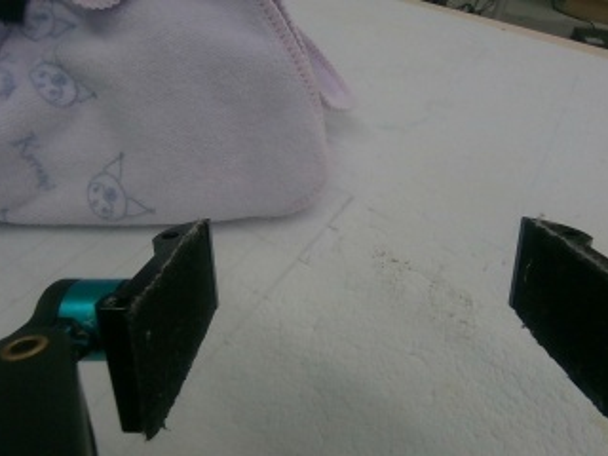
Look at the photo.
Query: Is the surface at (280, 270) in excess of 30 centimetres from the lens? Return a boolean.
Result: false
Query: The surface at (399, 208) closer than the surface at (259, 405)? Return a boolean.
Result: false
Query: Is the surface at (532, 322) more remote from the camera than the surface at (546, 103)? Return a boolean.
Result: false
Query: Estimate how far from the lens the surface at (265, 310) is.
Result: ~16.4 centimetres
